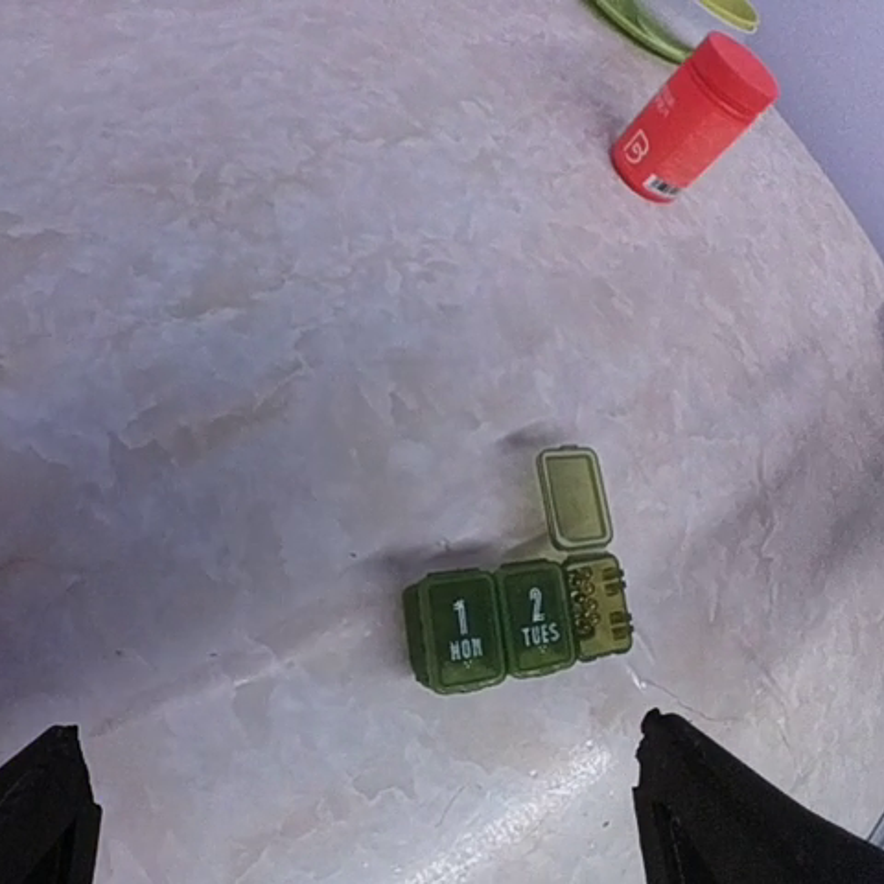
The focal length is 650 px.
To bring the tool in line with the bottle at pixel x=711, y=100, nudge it right.
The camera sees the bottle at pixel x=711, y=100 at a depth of 0.279 meters.
